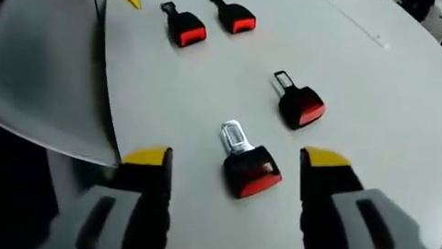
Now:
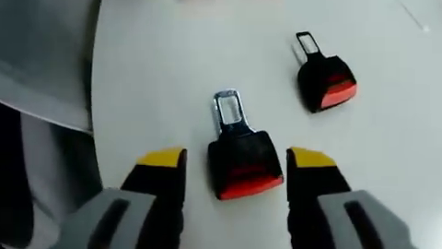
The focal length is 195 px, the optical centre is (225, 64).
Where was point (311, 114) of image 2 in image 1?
[292, 131]
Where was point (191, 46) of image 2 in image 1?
[194, 90]
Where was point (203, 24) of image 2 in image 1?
[201, 71]
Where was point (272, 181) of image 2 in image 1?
[272, 179]
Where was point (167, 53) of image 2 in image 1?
[175, 97]
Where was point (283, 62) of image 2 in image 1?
[266, 96]
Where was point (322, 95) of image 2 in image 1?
[299, 116]
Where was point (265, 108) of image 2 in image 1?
[257, 131]
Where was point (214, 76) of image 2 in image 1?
[215, 111]
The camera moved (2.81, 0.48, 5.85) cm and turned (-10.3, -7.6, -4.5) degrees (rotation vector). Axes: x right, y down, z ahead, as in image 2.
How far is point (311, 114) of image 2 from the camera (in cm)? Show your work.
In image 1: (292, 131)
Lens distortion: too large to triangulate
Depth: about 16.7 cm
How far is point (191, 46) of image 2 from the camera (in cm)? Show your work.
In image 1: (194, 90)
Lens distortion: small
Corrected for the turn = (194, 90) rotated by (10.3, 7.6, 4.5) degrees = (220, 53)
Disparity in x = 220 - 191 = 29 px
Pixels from centre = 220 - 225 = -5 px
Depth = (focal length * move right - pixels from centre * move ahead) / disparity = (195 * 2.81 - (-5) * 5.85) / 29 = (547.95 - (-29.25)) / 29 = 577.2 / 29 = 19.9 cm
